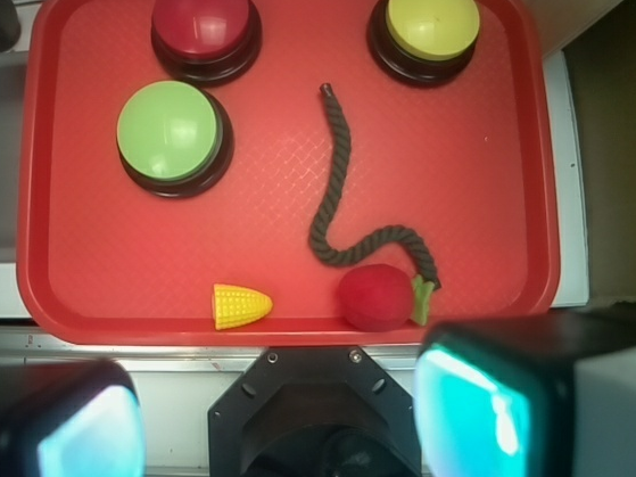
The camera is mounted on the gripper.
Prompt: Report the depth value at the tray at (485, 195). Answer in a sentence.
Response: The distance between the camera and the tray at (485, 195) comes out to 31 centimeters.

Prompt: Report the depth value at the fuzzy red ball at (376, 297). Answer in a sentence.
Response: The distance between the camera and the fuzzy red ball at (376, 297) comes out to 25 centimeters.

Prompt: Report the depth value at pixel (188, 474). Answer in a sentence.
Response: The distance between the camera and pixel (188, 474) comes out to 26 centimeters.

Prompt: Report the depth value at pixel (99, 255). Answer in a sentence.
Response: The distance between the camera and pixel (99, 255) comes out to 27 centimeters.

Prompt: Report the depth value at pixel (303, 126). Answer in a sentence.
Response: The distance between the camera and pixel (303, 126) comes out to 29 centimeters.

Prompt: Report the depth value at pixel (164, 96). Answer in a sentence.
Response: The distance between the camera and pixel (164, 96) comes out to 25 centimeters.

